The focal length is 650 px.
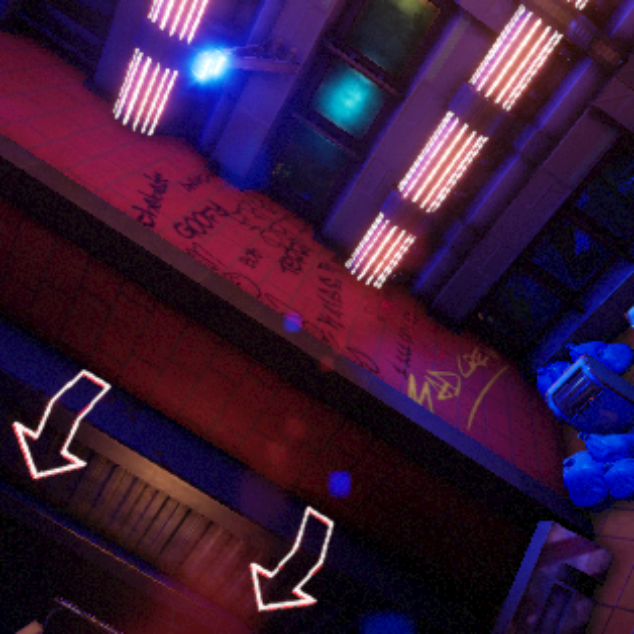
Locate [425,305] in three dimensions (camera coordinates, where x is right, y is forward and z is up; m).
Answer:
(2.02, 12.22, 0.14)

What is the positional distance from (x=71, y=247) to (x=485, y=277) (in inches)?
270

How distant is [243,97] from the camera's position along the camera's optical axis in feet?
36.8

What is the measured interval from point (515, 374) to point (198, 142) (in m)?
7.17

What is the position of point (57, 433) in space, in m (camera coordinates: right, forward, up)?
(-3.68, 9.00, -1.68)

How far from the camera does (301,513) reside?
9.26m

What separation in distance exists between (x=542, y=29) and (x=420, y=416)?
5630 mm

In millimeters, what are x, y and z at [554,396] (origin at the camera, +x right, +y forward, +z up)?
(3563, 9655, -1245)

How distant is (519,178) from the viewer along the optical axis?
11.1 m

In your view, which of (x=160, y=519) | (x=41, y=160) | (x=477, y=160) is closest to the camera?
(x=41, y=160)

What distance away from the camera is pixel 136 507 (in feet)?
30.5

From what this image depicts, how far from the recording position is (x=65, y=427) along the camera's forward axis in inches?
339

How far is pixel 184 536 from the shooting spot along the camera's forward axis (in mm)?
9321

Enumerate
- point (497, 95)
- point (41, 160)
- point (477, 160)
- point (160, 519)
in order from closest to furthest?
point (41, 160)
point (160, 519)
point (497, 95)
point (477, 160)

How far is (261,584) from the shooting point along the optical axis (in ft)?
30.9

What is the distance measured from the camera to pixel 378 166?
11202mm

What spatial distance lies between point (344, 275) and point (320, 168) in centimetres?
218

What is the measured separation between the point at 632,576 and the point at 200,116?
9.91 m

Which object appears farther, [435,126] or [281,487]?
[435,126]

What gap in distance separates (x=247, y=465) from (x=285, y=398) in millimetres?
1389

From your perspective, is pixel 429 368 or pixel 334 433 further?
pixel 429 368

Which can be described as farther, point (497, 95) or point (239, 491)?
point (497, 95)

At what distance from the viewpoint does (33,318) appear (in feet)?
30.0
